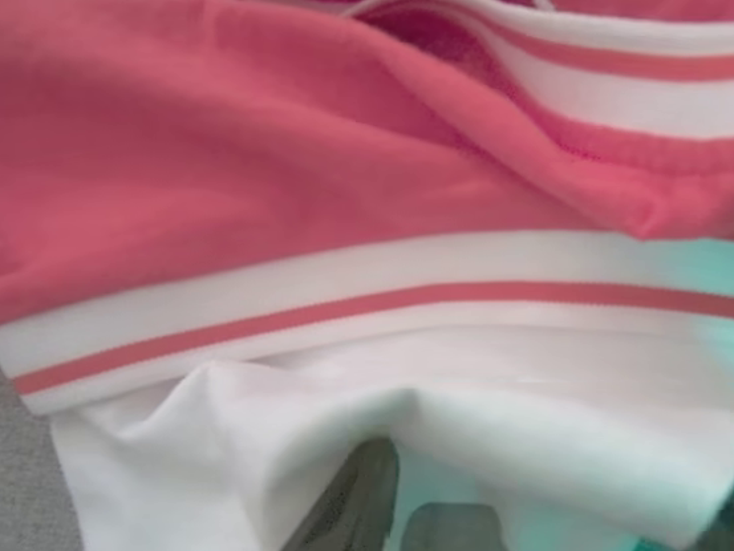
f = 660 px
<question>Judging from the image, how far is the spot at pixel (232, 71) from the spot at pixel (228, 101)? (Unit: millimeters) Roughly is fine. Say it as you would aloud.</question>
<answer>Nine millimetres.</answer>
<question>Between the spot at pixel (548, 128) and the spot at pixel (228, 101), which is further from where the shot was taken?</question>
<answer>The spot at pixel (228, 101).</answer>
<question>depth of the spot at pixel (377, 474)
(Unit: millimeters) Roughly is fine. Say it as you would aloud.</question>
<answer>Ninety-four millimetres.</answer>
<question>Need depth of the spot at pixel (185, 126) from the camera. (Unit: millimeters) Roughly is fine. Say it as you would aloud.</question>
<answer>One hundred forty-two millimetres.</answer>
